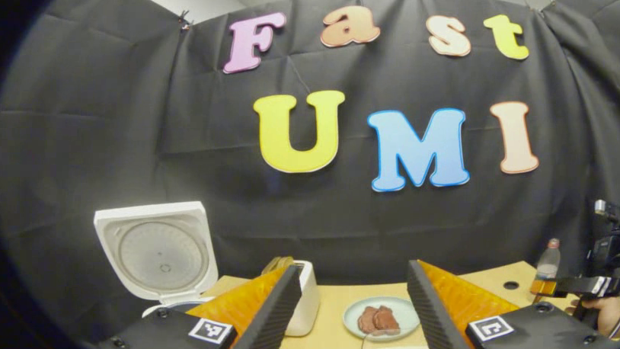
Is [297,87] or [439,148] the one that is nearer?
[439,148]

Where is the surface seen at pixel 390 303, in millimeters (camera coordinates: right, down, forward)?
(219, 443, 602)

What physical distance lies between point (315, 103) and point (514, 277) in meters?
1.036

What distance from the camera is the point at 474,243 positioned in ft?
2.458

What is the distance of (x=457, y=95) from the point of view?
74.1 centimetres

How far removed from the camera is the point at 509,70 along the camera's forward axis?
64.8cm

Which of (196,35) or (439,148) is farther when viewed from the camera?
(196,35)

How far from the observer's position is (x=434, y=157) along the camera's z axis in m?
0.781

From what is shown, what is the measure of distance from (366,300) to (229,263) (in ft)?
1.986

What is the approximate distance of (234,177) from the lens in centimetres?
93.5

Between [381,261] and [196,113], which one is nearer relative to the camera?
[381,261]

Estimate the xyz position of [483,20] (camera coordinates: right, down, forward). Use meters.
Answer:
(0.735, -0.784, 0.661)

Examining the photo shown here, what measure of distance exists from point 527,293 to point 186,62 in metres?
1.767

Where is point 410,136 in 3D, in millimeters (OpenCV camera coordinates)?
(356, -152, 799)

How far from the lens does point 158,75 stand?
3.120ft

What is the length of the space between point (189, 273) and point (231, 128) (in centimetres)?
66.1

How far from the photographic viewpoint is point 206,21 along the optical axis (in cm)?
102.8

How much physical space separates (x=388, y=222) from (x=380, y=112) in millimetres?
460

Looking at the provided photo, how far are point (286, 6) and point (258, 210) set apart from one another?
1085 millimetres

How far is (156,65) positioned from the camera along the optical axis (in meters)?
0.927

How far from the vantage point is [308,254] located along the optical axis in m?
0.901
